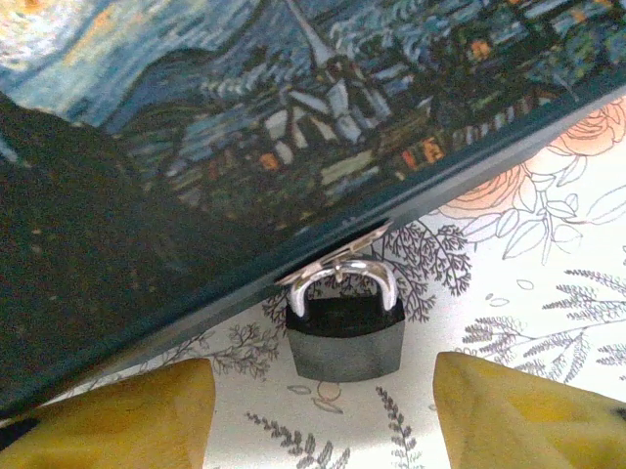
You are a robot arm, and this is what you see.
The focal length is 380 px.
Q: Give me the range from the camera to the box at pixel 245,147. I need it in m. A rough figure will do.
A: 0.06 metres from the camera.
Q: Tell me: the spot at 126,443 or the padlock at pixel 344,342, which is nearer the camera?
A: It's the spot at 126,443.
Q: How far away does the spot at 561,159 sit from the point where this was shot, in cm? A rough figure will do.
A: Close to 13 centimetres.
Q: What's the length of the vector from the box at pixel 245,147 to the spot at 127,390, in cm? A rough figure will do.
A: Approximately 5 centimetres.
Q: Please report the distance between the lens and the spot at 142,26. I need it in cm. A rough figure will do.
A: Its depth is about 6 centimetres.
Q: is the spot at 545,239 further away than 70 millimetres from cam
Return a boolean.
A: true
